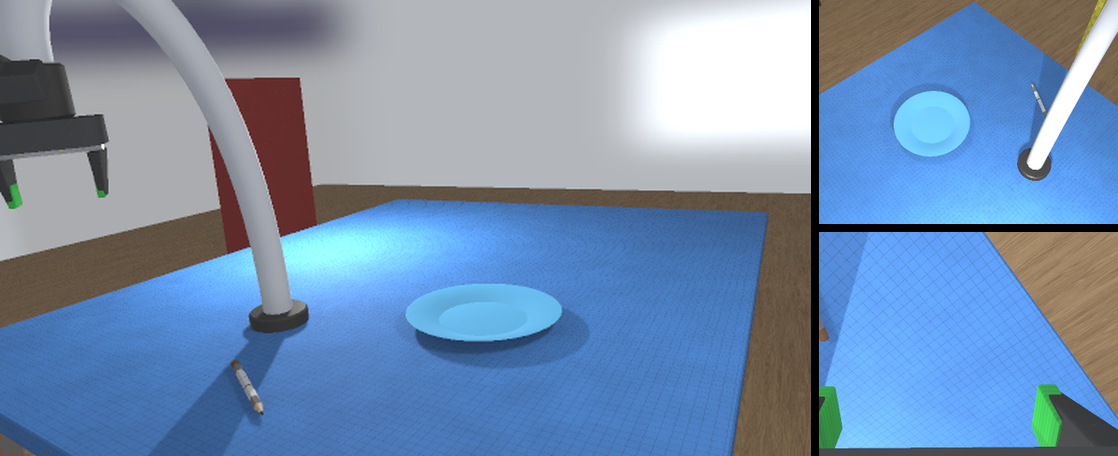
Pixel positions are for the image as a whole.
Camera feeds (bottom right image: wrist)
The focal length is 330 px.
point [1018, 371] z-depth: 40.6 cm.
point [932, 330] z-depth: 37.2 cm.
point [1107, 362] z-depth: 113.1 cm.
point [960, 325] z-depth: 37.2 cm.
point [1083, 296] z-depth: 102.0 cm.
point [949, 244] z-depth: 33.2 cm.
